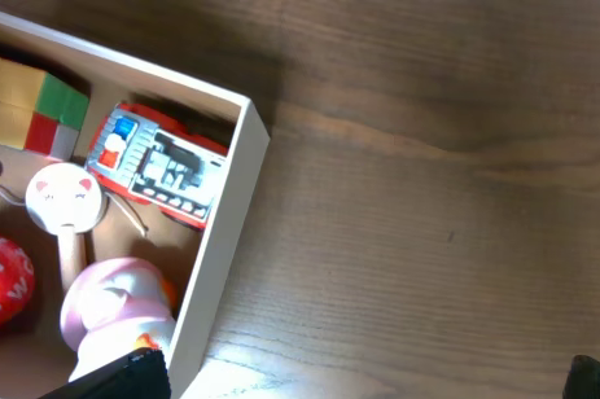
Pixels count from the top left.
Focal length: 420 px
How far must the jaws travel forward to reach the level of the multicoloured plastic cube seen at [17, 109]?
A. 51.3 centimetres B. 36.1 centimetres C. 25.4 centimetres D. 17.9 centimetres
D
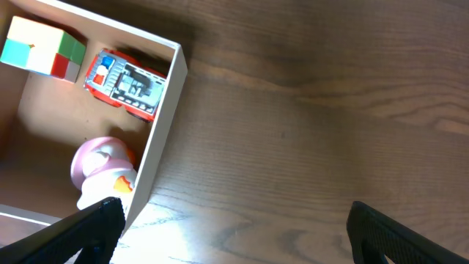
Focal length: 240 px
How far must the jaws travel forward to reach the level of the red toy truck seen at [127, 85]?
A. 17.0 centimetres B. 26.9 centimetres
A
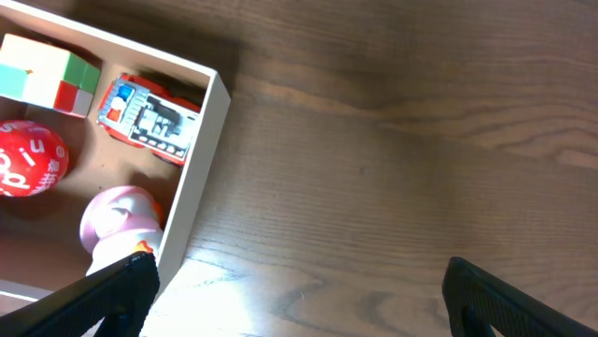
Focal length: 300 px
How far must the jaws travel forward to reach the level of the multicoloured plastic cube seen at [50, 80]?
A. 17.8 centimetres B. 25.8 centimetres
A
